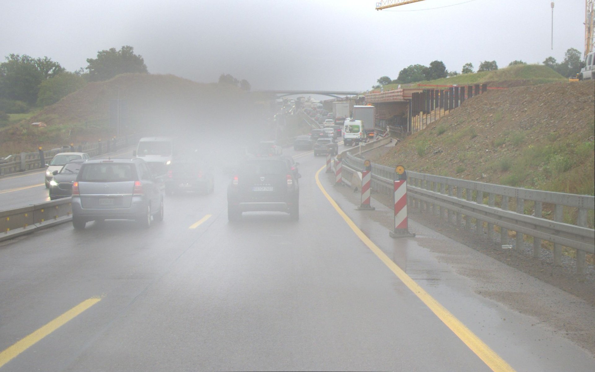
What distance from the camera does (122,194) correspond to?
23.1 metres

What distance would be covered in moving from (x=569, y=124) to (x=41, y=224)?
94.0ft

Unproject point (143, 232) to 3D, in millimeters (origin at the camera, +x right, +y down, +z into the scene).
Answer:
(-3336, 1098, 23242)

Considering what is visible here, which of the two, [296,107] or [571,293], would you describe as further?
[296,107]

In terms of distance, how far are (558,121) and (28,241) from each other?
32.5 meters

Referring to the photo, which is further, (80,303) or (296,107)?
(296,107)

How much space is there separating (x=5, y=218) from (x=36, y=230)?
26.9 inches

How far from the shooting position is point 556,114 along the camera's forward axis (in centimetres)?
5013

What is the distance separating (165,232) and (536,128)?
102 feet

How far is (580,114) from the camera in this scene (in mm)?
46201

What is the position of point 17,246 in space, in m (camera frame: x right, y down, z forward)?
(-5.49, 1.26, 20.98)

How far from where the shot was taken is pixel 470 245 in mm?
21799

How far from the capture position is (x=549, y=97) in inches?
2186

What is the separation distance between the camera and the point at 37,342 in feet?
29.9

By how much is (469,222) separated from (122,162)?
8652 mm

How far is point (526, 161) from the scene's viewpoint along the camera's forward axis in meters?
40.0

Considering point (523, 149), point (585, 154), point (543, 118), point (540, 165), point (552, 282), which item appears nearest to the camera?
point (552, 282)

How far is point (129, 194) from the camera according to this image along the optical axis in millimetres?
23149

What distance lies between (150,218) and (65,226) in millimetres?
1867

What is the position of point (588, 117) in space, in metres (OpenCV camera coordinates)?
(12.30, -2.71, 44.63)

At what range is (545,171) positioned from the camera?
116ft

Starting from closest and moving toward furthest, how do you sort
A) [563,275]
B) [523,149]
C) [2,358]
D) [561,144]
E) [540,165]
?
1. [2,358]
2. [563,275]
3. [540,165]
4. [561,144]
5. [523,149]
